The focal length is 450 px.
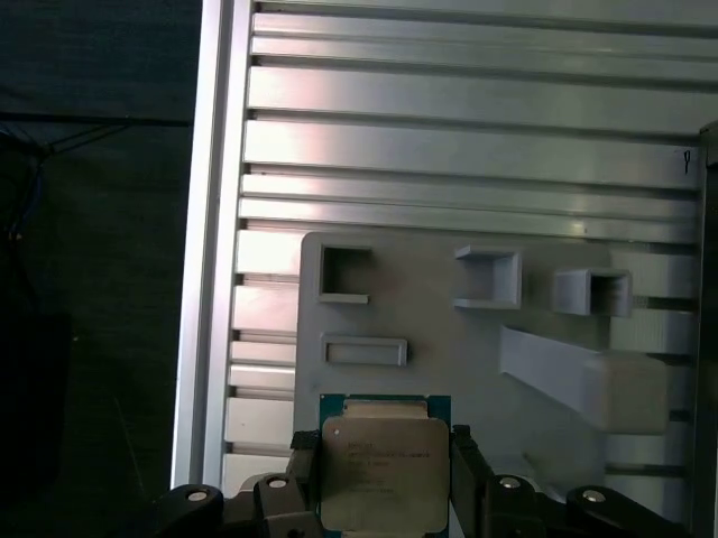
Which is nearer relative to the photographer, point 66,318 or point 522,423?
point 522,423

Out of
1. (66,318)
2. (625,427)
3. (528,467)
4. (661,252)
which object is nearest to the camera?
(625,427)

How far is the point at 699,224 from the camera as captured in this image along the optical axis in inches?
12.08

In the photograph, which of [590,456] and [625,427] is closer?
[625,427]

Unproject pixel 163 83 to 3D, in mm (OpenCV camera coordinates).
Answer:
(-523, -514, 1193)

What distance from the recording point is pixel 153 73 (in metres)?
1.194

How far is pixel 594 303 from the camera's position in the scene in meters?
0.302

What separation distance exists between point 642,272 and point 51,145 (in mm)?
1250

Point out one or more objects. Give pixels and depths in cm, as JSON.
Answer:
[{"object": "cpu", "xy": [385, 471], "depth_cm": 14.8}]

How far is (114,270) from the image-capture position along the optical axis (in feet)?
3.826

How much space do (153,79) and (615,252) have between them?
1.254m

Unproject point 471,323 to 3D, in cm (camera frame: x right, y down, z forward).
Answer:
(8.0, 3.5, 31.0)

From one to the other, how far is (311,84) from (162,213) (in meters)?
0.979

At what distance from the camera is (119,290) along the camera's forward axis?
3.815 ft

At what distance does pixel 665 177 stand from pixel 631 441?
19.1cm

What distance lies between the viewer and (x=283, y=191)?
0.321 m

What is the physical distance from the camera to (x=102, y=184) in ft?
3.863

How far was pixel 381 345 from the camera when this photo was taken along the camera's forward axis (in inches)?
11.77
